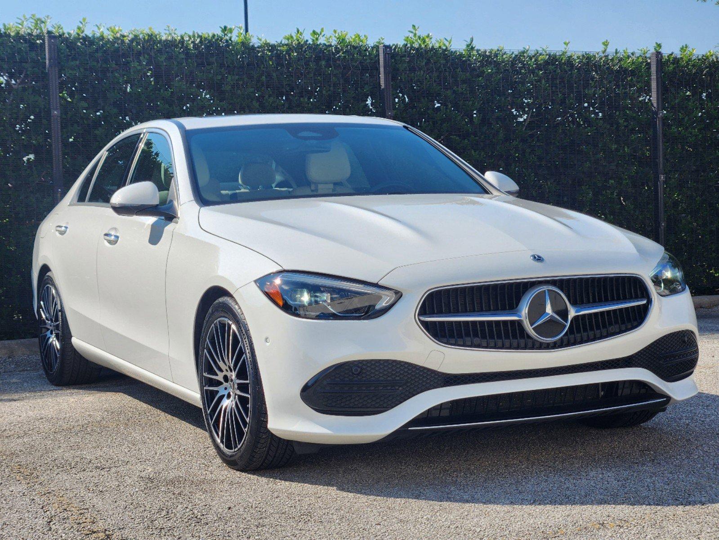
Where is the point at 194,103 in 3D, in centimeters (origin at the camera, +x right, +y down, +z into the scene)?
(-154, -155, 866)

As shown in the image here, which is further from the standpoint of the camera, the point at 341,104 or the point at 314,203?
the point at 341,104

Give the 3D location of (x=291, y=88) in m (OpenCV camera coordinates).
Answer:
(-0.66, -1.75, 9.01)

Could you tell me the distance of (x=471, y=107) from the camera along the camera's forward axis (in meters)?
9.52

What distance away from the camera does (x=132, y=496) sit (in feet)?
12.5

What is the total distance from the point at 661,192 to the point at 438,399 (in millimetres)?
7272

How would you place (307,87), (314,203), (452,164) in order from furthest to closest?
(307,87) → (452,164) → (314,203)

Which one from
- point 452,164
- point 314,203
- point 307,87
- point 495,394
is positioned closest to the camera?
point 495,394

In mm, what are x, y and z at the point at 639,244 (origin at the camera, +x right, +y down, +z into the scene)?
(1279, -116, 4254)

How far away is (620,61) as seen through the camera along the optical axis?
399 inches

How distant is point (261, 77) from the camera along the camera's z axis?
8.91 meters

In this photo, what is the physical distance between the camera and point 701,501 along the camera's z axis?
3.51 meters

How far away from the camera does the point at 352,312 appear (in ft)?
11.8

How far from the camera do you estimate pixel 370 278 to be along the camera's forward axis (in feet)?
11.9

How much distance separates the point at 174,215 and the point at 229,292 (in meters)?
0.84

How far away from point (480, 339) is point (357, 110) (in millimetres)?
5832

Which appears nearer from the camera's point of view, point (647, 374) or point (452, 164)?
point (647, 374)

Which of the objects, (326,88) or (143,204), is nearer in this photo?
(143,204)

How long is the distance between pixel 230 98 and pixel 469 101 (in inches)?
96.8

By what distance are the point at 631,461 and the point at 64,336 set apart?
3780mm

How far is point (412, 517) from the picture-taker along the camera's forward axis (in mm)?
3416

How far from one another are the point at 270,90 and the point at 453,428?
5.87 metres

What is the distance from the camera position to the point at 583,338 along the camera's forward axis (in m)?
3.83
